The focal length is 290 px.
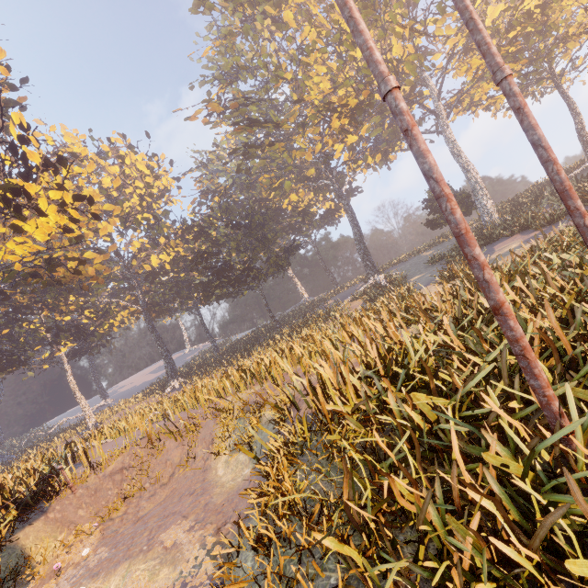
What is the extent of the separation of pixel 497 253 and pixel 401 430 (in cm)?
1812

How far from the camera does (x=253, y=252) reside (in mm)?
34125

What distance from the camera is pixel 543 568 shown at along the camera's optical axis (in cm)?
233

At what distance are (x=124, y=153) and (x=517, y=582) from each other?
4937 centimetres

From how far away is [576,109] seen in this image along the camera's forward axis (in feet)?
88.0

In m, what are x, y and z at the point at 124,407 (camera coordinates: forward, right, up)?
(42.00, -24.22, -16.21)

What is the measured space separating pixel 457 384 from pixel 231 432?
8088 millimetres

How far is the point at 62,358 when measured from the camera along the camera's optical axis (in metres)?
38.8

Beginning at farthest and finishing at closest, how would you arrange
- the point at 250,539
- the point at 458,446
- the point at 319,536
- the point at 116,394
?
the point at 116,394
the point at 250,539
the point at 458,446
the point at 319,536

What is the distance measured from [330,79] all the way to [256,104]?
861 cm

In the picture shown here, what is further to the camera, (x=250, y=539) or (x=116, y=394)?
(x=116, y=394)

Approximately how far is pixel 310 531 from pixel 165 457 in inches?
345

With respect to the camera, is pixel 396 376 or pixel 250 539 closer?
pixel 250 539

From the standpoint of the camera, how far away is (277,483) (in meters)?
4.28

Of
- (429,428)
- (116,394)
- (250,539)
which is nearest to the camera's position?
(250,539)

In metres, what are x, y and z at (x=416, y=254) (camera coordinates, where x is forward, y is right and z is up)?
(39.31, 16.40, 5.22)

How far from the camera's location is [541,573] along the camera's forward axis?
7.66 ft

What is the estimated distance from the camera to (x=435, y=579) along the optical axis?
2.43 m

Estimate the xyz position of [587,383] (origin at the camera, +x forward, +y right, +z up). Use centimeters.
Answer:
(342, 341, -104)

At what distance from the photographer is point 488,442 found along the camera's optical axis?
10.3 ft

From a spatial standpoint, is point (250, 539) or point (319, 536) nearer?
point (319, 536)

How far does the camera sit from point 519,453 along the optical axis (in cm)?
338

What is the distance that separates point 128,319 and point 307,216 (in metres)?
32.4
